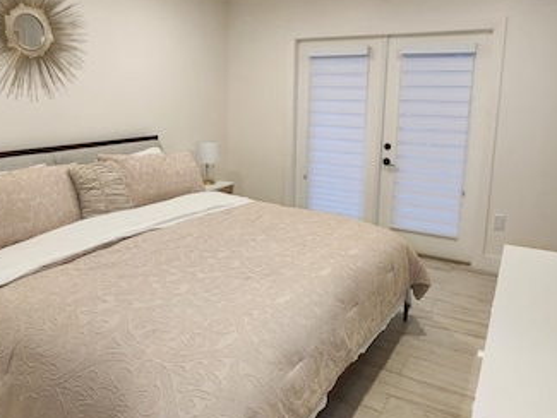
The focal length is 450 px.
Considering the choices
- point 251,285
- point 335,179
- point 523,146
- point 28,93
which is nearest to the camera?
point 251,285

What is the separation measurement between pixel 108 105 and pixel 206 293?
7.24 feet

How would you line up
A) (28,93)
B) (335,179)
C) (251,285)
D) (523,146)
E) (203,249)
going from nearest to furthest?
(251,285) → (203,249) → (28,93) → (523,146) → (335,179)

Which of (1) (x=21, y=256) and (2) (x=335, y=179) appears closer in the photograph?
(1) (x=21, y=256)

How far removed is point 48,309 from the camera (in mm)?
1660

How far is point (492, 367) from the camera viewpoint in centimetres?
128

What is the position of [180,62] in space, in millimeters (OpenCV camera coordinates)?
(-889, -1342, 3986)

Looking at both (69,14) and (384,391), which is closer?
(384,391)

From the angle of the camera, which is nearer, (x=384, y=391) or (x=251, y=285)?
(x=251, y=285)

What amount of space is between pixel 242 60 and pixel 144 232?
2.58 m

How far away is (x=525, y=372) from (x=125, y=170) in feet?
8.15

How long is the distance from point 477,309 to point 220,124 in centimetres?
290

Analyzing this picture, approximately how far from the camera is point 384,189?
4.09m

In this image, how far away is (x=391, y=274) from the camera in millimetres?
2462

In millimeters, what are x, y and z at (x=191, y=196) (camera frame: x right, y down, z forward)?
(-629, -107, 3243)

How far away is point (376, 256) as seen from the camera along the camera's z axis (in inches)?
93.7

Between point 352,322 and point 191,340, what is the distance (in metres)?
0.81

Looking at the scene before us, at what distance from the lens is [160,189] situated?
3.10 meters

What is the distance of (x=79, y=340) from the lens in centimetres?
150

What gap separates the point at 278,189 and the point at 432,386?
102 inches

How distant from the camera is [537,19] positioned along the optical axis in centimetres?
320

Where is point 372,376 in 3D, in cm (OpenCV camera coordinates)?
(49, 85, 244)
